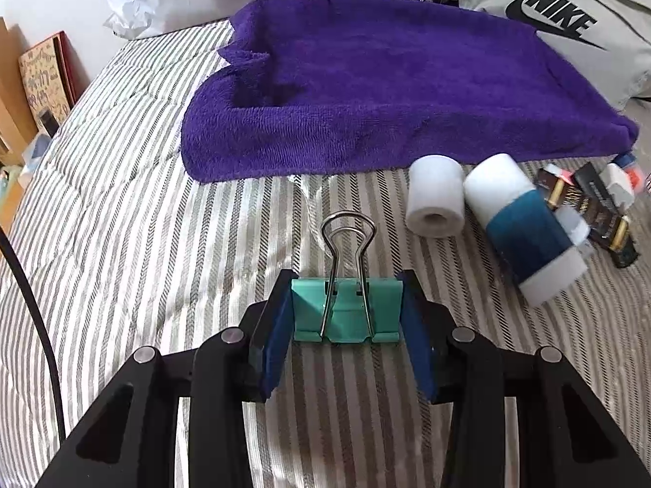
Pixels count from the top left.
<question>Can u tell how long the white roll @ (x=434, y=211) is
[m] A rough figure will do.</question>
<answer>approximately 0.04 m</answer>
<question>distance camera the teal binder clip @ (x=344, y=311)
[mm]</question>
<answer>approximately 106 mm</answer>
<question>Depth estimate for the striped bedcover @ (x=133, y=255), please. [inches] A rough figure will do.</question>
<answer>approximately 5 in</answer>
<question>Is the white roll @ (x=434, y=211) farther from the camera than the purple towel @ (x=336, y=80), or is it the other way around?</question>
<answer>the purple towel</answer>
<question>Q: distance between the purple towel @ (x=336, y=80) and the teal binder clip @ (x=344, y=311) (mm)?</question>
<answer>approximately 168 mm</answer>
